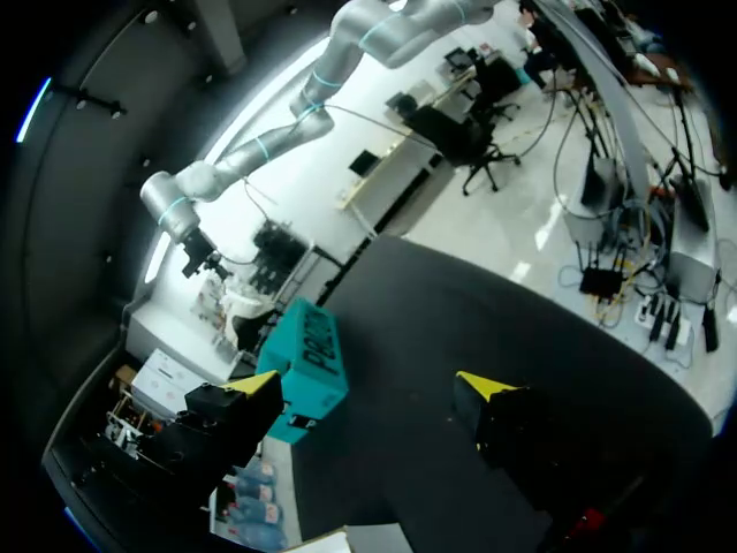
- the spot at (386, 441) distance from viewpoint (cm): 37.2
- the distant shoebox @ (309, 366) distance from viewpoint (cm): 53.6
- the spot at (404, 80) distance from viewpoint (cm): 266.9
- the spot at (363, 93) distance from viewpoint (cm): 264.5
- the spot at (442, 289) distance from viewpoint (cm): 51.0
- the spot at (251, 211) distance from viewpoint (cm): 284.4
